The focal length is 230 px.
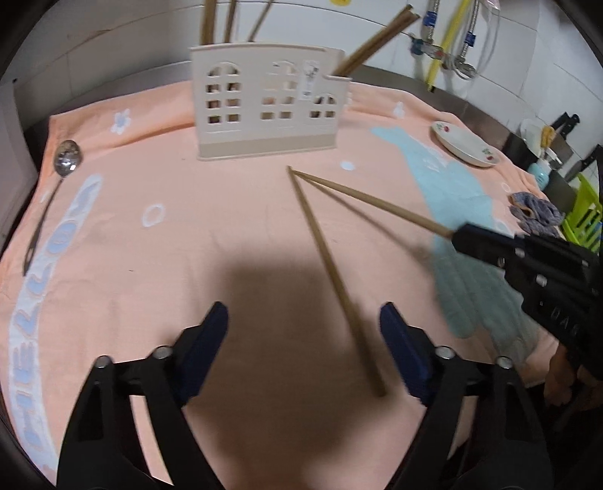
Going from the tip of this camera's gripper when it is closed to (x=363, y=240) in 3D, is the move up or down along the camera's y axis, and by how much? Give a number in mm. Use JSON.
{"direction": "up", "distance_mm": 38}

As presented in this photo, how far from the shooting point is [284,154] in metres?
0.281

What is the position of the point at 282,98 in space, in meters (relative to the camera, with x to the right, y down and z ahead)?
(-0.024, -0.164, 0.224)

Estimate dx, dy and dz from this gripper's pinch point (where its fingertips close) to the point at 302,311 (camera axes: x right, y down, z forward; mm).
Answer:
(-1, 11, 24)

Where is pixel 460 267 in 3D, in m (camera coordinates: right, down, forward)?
(0.162, 0.024, 0.200)

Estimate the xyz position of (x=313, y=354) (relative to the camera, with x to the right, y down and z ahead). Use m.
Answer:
(0.006, 0.070, 0.136)

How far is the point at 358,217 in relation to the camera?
223 millimetres

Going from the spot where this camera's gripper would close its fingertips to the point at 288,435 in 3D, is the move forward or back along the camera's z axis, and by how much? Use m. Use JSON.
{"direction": "back", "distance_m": 0.030}

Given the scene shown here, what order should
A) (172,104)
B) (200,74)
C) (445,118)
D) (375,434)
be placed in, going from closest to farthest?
(375,434) < (200,74) < (172,104) < (445,118)

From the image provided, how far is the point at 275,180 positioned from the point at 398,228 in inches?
5.46

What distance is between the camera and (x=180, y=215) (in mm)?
194

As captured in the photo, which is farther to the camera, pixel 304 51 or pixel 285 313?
pixel 304 51

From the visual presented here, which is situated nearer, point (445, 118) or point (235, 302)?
point (235, 302)

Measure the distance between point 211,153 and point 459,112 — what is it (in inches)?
26.74

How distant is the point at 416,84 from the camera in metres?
0.403

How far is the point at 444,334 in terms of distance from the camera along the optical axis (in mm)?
152

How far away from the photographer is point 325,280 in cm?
17.2

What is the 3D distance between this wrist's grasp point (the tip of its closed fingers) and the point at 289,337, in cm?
2.9

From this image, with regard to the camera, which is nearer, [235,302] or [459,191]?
[235,302]

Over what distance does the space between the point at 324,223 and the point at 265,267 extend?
70mm

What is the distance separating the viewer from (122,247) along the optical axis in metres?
0.162

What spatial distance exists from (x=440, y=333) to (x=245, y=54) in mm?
310

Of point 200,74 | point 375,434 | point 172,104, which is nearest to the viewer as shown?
point 375,434

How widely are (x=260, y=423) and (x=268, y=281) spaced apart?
99 mm

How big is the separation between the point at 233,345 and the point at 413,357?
0.107 m

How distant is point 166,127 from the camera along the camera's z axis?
295 mm

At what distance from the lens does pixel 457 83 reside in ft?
1.410
